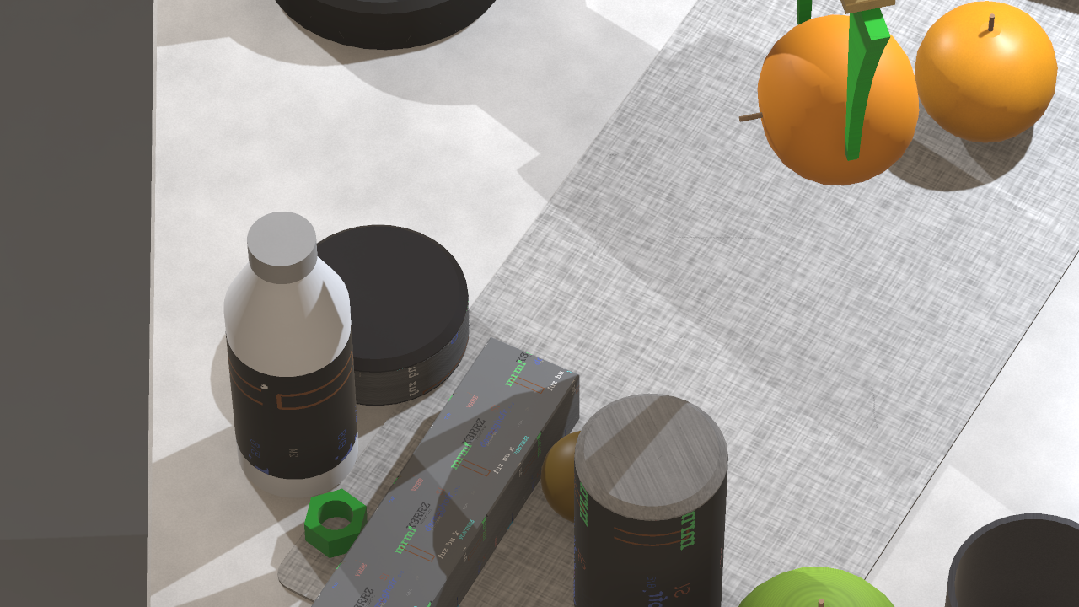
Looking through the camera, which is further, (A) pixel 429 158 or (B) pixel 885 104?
(A) pixel 429 158

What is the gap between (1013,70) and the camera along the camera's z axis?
88.90 inches

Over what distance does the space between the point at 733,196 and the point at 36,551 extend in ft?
3.46

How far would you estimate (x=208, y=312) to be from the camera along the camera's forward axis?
7.374ft

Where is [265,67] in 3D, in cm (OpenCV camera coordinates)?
(-13.4, -11.5, 233.7)

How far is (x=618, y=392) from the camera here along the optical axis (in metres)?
2.22

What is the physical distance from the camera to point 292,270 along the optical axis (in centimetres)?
206.7

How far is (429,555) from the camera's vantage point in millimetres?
2119

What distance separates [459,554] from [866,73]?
0.29 m

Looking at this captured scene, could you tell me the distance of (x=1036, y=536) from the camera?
6.807 feet

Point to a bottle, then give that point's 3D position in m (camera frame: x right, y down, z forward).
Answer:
(291,362), at (-0.109, 0.026, 2.098)

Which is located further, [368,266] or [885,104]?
[368,266]

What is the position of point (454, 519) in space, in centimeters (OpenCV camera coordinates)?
(-3.8, 9.6, 213.1)

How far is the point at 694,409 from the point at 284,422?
19.5 cm

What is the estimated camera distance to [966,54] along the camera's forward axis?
2.26m

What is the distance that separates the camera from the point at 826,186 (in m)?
2.29

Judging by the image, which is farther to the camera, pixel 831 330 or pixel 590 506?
pixel 831 330

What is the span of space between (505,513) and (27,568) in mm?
1112
